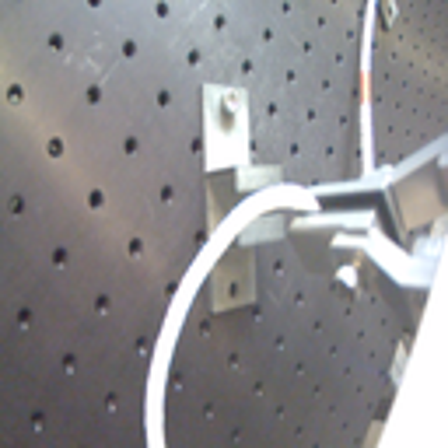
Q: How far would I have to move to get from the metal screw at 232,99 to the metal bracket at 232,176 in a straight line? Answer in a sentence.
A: It's about 3.8 cm.
